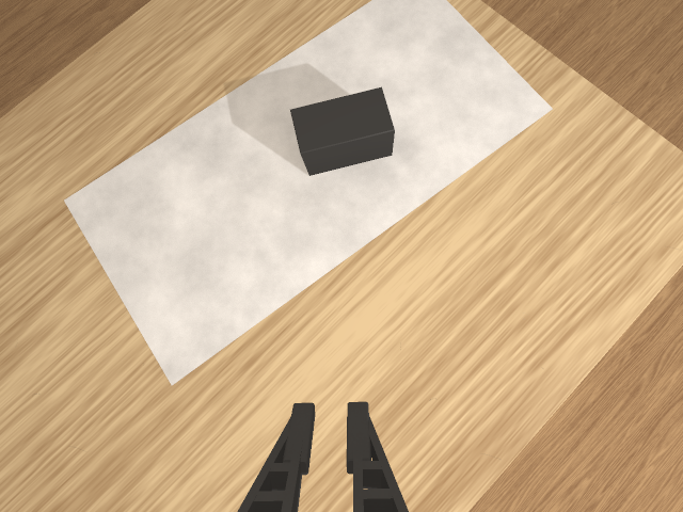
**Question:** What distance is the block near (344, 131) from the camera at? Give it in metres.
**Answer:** roughly 0.372m

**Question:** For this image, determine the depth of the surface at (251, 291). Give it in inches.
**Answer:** roughly 15.9in

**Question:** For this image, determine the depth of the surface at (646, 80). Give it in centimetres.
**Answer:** roughly 132.7cm

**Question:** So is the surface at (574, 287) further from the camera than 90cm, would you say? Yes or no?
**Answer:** no

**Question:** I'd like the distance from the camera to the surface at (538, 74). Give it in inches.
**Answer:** roughly 16.9in

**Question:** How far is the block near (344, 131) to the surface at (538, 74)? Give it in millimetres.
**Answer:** roughly 267mm

